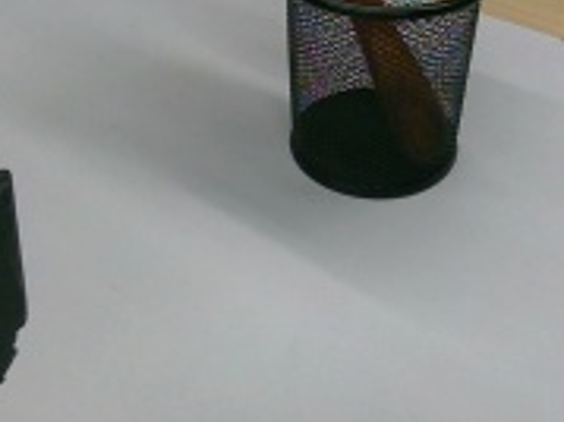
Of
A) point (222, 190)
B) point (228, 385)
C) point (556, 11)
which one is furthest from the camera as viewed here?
point (556, 11)

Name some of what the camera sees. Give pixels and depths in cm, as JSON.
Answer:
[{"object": "cup", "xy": [385, 77], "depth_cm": 27.1}]

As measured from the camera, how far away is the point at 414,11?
247 millimetres

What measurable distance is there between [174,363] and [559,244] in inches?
6.58

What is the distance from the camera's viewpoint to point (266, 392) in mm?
248

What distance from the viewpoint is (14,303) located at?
0.081m

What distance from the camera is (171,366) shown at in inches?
10.05

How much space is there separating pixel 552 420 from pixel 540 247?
0.264 feet

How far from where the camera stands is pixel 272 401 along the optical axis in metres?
0.245

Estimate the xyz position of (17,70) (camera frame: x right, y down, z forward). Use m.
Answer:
(-0.158, -0.084, 0.401)

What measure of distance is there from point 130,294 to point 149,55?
18.4cm

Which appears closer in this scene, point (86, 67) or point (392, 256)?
point (392, 256)

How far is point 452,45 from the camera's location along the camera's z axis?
26.8 centimetres

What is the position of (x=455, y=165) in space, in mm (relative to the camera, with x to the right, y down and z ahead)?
(84, -23, 332)

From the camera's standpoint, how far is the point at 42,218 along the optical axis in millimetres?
312

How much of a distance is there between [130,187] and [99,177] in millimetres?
18

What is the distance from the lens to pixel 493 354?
0.839 feet

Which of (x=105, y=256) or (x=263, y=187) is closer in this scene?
(x=105, y=256)
